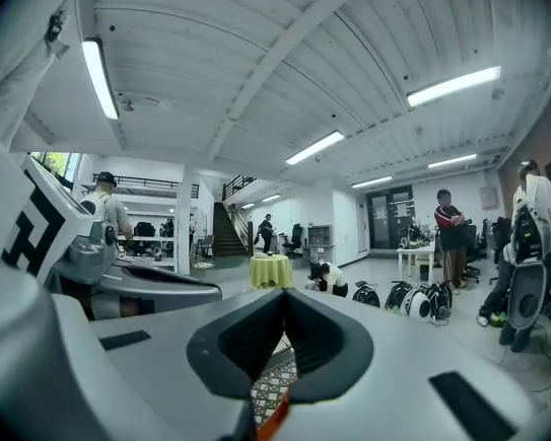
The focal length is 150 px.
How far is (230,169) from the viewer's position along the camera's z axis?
375.8cm

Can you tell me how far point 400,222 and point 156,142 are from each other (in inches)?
284.58

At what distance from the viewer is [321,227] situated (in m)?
4.697

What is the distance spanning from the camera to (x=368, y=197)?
17.054ft

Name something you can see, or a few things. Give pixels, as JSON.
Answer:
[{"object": "orange box", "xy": [271, 424]}]

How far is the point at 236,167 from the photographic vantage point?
151.22 inches

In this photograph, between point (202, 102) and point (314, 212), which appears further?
point (314, 212)

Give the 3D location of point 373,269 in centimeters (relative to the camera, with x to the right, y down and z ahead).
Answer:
(273.6, 139.4, 374.2)

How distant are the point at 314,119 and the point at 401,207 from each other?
4404 millimetres

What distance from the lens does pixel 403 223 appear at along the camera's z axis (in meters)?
4.215

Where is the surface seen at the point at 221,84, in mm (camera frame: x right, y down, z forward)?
(-714, -1726, 1515)

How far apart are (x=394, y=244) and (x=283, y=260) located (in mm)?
4465

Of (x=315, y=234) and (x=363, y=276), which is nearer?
(x=363, y=276)

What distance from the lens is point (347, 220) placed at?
476.6cm

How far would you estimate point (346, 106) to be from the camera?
181.7 centimetres

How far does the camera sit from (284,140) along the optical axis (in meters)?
2.841

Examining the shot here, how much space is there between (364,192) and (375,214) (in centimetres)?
95.6

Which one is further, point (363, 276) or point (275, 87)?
point (363, 276)
